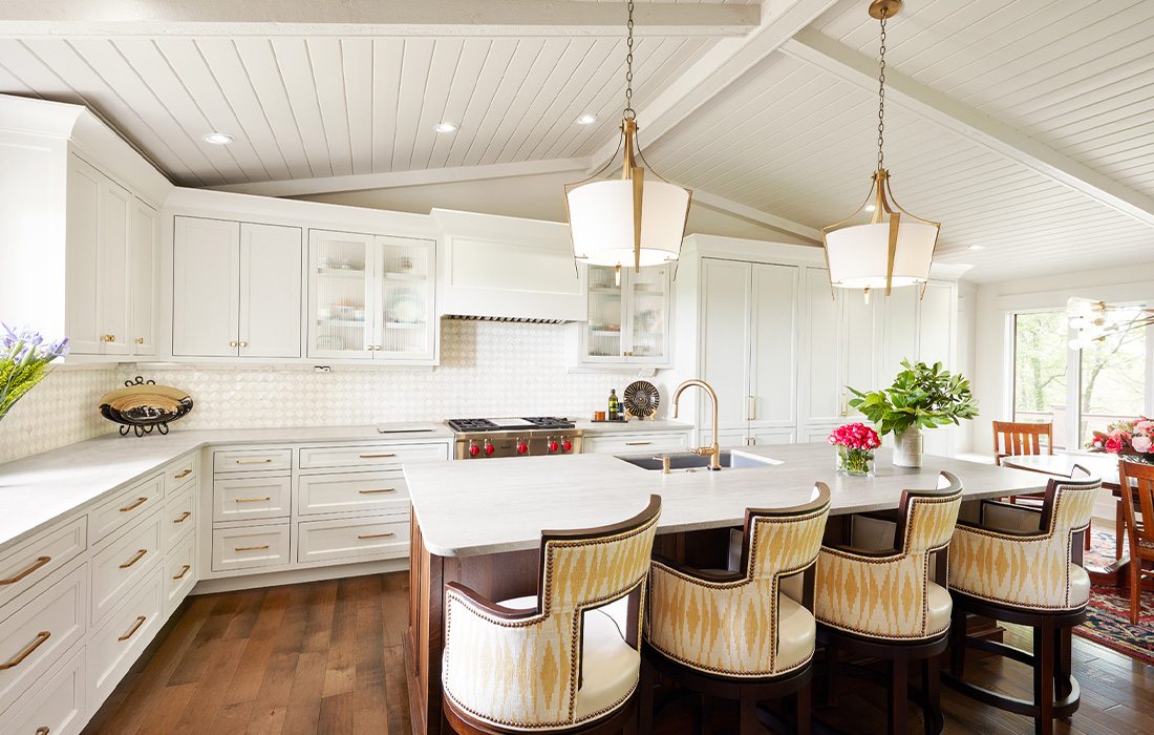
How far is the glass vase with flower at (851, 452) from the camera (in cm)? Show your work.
Edge pixels: (854, 422), (854, 475)
Physical size ≈ 24.1 cm
Size in the image = 475 − 422 = 53 px
Focal length ≈ 570 px
Distance = focal length × physical size / size in the image = 570 × 24.1 / 53 = 259.2 cm
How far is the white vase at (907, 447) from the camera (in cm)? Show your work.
Edge pixels: (908, 427), (908, 468)
Physical size ≈ 20.0 cm
Size in the image = 468 − 427 = 41 px
Distance = focal length × physical size / size in the image = 570 × 20.0 / 41 = 278.0 cm
